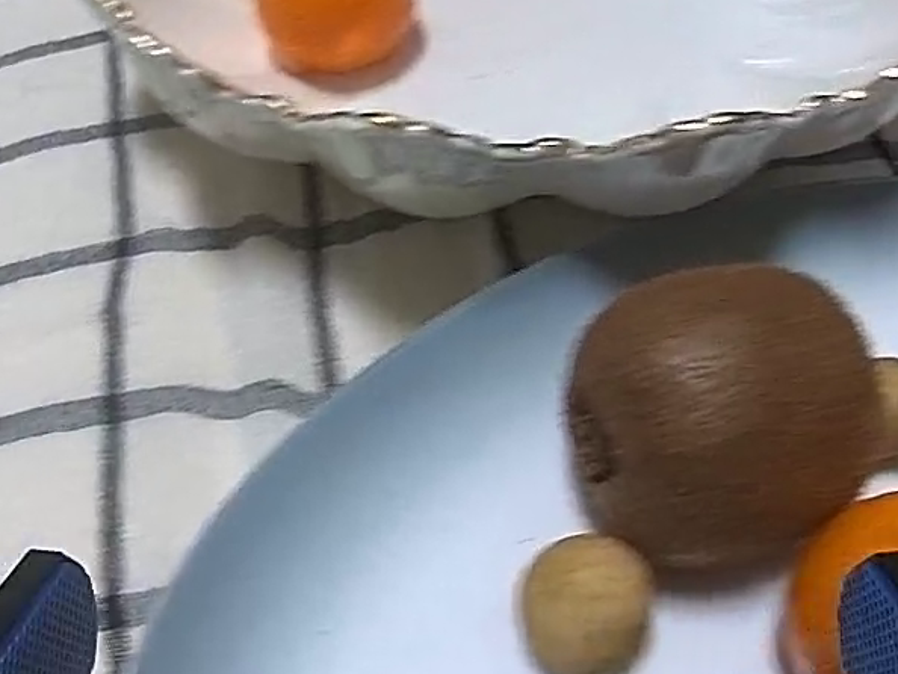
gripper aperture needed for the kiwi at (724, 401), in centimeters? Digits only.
5.8

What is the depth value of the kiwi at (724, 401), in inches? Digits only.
6.0

